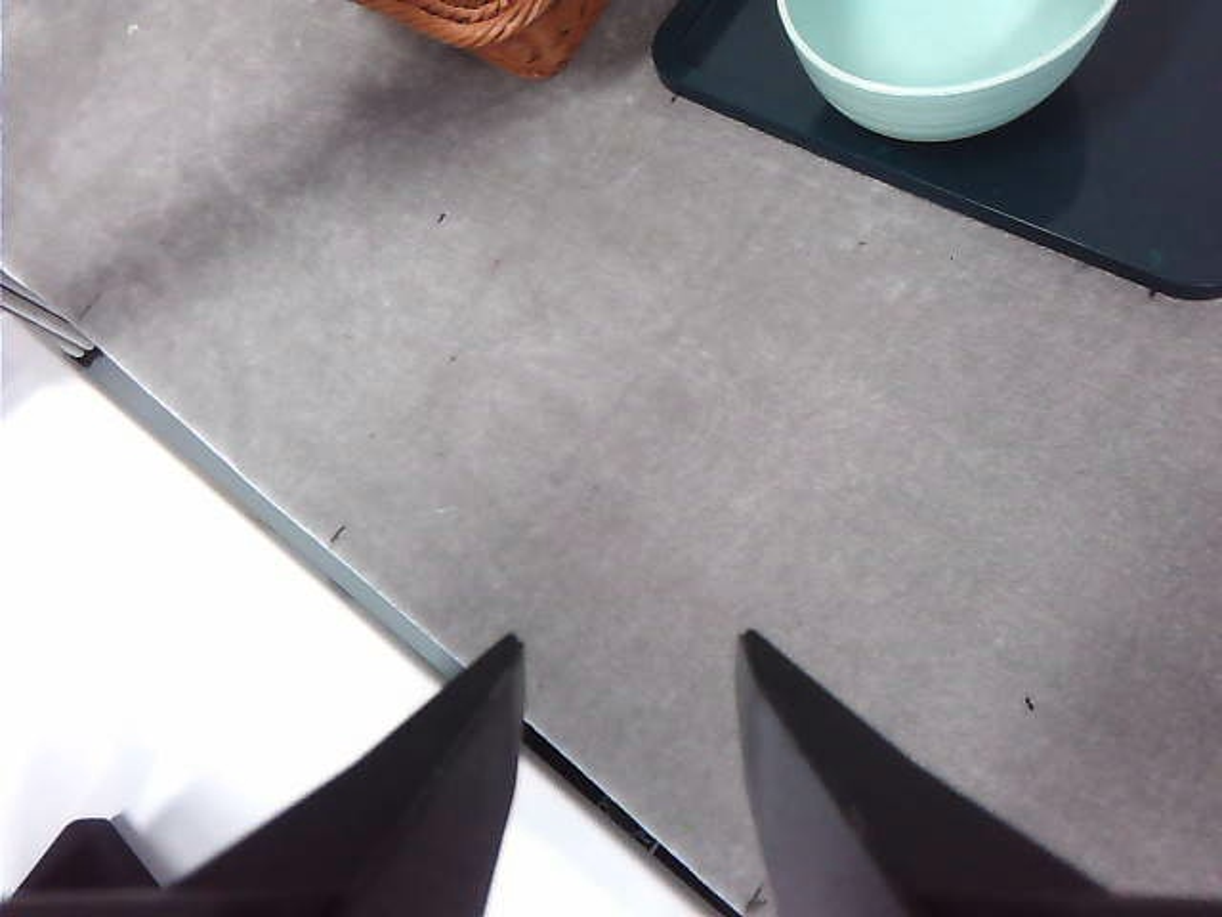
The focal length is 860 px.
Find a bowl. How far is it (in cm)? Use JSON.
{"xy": [948, 69], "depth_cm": 35.3}
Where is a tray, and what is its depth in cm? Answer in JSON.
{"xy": [1144, 191], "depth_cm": 31.4}
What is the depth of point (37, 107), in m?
0.545
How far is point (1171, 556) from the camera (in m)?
0.275
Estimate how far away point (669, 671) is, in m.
0.310
